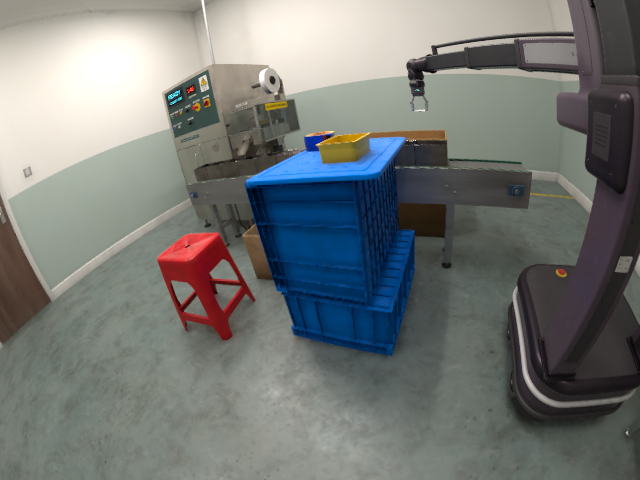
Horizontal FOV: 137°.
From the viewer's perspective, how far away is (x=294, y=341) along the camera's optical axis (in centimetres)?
107.2

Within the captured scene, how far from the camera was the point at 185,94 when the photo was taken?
5.764 ft

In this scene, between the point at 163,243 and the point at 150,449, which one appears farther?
the point at 163,243

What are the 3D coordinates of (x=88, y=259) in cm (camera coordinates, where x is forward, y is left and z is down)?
(208.8, 245.5, 20.7)

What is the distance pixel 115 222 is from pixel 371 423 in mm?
3070

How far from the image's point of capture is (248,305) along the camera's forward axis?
1333 millimetres

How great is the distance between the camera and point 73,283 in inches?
75.08

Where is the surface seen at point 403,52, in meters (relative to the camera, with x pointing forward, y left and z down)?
(2.191, -0.858, -1.927)

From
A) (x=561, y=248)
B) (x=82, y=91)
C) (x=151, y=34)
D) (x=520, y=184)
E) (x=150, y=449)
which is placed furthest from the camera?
(x=151, y=34)

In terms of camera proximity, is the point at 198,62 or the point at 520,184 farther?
the point at 198,62

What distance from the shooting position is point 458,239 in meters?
1.52

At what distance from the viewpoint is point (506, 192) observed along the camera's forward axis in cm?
98.8

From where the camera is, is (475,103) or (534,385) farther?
(475,103)

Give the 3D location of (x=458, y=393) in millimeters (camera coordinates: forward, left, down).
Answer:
(708, -462, 512)

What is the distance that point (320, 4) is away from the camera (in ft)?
7.18

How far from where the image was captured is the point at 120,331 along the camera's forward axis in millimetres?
1242

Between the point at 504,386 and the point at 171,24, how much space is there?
4.76m

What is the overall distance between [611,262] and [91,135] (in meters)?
3.58

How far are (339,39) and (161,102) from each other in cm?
230.8

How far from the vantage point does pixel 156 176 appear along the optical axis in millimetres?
2828

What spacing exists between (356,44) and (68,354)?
12.125ft

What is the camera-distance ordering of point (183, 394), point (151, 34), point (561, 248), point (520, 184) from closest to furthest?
point (183, 394) < point (520, 184) < point (561, 248) < point (151, 34)

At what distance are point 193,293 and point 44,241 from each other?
205.1 centimetres
